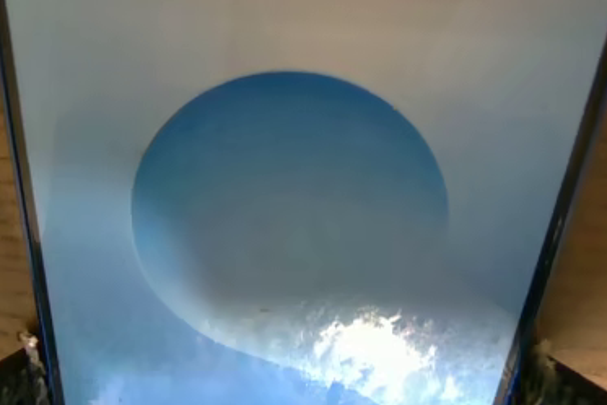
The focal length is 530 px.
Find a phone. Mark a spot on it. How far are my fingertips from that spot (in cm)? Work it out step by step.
Where the fingertips would meet: at (285, 383), depth ≈ 9.5 cm
Phone: at (306, 74), depth ≈ 6.7 cm
Forward = object depth - fingertip depth = 6.7 - 9.5 = -2.8 cm
Right of the fingertips ≈ 0.3 cm
Down from the fingertips ≈ -4.9 cm
Straight-line distance = √(forward² + right² + down²) = √((-2.8)² + 0.3² + (-4.9)²) = 5.7 cm
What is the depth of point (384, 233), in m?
0.076
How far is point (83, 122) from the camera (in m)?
0.070
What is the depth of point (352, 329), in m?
0.082
